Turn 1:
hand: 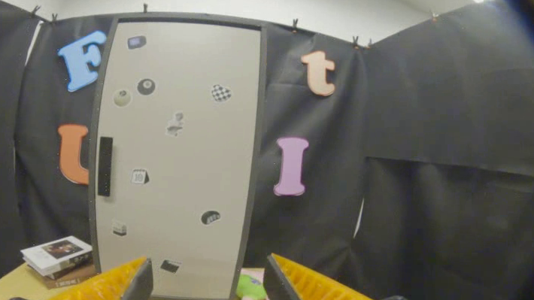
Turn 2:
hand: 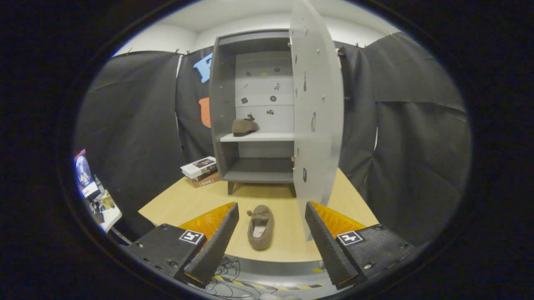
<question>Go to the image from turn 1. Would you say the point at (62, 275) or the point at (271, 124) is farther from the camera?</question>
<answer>The point at (271, 124).</answer>
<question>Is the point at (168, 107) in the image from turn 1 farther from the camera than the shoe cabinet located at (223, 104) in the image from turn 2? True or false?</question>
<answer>False.</answer>
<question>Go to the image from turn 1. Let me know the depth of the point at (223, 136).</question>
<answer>0.53 meters.</answer>
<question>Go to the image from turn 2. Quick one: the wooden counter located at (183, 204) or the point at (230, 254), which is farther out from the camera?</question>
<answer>The wooden counter located at (183, 204).</answer>
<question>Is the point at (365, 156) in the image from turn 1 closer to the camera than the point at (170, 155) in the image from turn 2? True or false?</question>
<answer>False.</answer>
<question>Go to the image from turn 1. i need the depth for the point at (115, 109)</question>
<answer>0.47 meters.</answer>
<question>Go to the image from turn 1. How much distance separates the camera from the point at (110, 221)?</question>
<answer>0.46 meters.</answer>
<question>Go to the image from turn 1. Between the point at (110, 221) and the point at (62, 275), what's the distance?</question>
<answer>0.44 meters.</answer>
